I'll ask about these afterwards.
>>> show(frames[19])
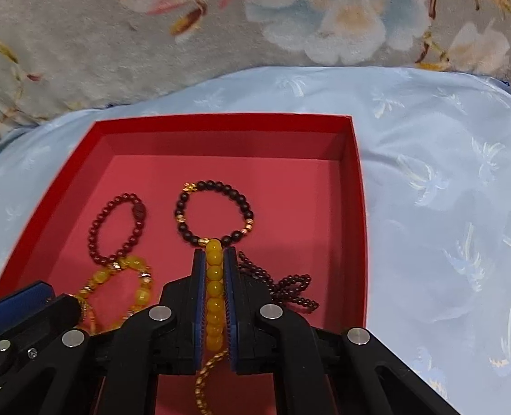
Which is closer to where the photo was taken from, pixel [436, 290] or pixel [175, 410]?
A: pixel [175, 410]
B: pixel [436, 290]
A: pixel [175, 410]
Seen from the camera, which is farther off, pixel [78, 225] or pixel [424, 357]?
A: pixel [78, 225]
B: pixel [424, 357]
A: pixel [78, 225]
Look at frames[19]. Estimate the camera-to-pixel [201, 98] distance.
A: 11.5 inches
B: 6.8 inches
A: 11.5 inches
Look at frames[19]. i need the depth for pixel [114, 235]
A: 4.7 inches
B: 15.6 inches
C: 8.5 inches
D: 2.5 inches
C: 8.5 inches
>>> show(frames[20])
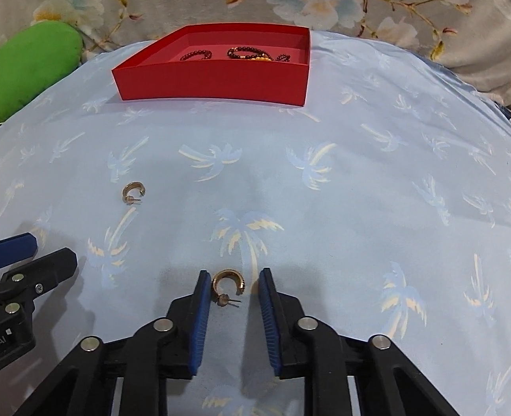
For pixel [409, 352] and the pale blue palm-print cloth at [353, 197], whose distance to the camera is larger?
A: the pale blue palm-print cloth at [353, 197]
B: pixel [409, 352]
A: the pale blue palm-print cloth at [353, 197]
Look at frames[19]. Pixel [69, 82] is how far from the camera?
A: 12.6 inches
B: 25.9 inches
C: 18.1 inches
A: 12.6 inches
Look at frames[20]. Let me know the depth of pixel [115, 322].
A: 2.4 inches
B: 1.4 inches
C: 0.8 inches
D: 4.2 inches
D: 4.2 inches
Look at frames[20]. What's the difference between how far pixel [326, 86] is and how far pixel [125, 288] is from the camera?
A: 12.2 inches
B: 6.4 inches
B: 6.4 inches
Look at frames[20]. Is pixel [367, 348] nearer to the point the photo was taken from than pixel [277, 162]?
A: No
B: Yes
B: Yes
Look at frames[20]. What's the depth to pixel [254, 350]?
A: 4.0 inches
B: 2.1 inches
A: 4.0 inches
